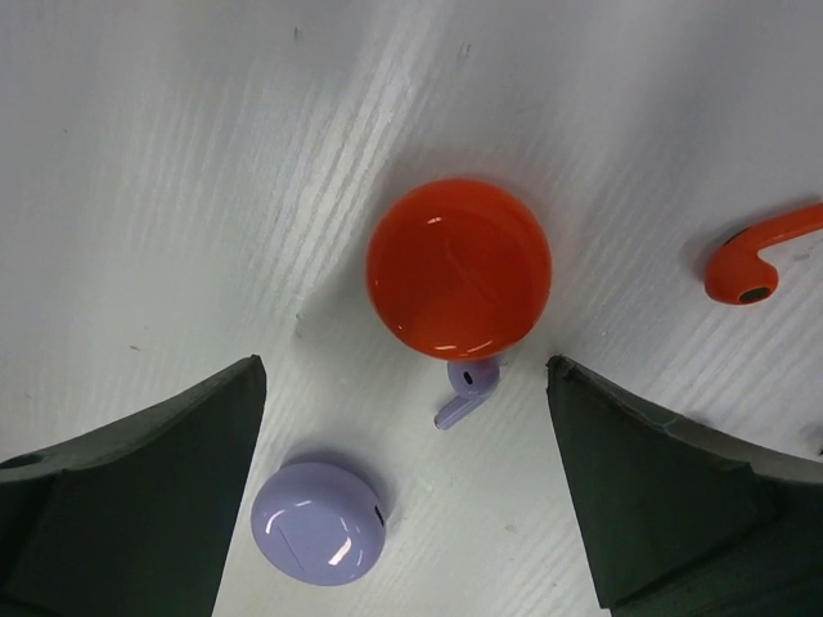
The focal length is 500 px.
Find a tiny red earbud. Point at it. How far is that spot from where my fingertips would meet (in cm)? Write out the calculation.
Where the fingertips would meet: pixel (405, 367), depth ≈ 14.9 cm
Tiny red earbud: pixel (738, 277), depth ≈ 12.0 cm
Ahead = object depth - fingertip depth = 12.0 - 14.9 = -2.9 cm
Right of the fingertips ≈ 8.1 cm
Down from the fingertips ≈ -2.5 cm
Distance = sqrt(ahead^2 + right^2 + down^2) = sqrt((-2.9)^2 + 8.1^2 + (-2.5)^2) = 9.0 cm
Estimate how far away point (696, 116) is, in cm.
11.8
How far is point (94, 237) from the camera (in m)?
0.163
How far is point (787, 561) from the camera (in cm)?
5.9
